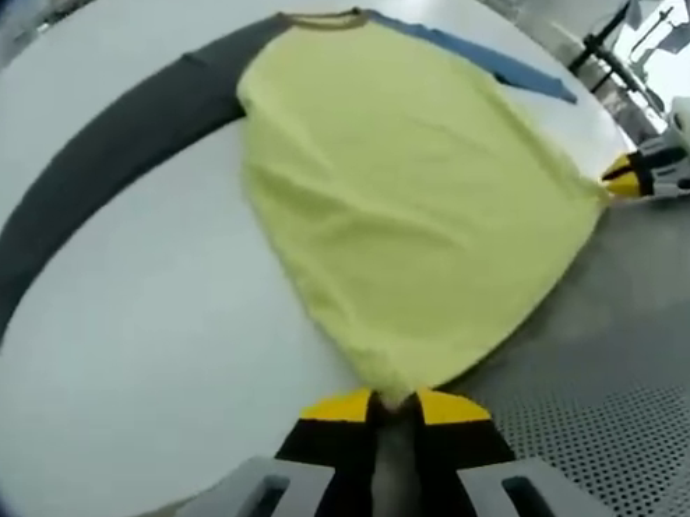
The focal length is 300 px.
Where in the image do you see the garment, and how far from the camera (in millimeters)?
[408,203], 197 millimeters

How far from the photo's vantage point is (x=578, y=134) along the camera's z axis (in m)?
0.333

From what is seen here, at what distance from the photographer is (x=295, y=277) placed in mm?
162

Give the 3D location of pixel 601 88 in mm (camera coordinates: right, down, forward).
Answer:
(1540, -1111, 1092)

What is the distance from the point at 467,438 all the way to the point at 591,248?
10.75 inches

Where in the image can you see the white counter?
(141, 357)

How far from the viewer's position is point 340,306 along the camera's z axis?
0.159 m

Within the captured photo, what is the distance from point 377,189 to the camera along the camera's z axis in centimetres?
19.6

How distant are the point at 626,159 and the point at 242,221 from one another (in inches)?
16.09

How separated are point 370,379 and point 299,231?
0.092 m

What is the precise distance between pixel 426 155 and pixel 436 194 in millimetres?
40

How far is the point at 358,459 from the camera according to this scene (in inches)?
2.69

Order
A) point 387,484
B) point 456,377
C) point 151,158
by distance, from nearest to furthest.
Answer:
point 387,484
point 456,377
point 151,158

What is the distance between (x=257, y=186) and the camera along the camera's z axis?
17.9cm

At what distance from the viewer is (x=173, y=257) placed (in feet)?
0.507

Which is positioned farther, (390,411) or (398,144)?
(398,144)

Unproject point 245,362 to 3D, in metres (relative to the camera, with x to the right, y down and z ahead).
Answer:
(-0.053, 0.052, 0.140)

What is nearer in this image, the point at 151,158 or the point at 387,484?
the point at 387,484

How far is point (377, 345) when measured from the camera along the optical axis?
0.152 metres
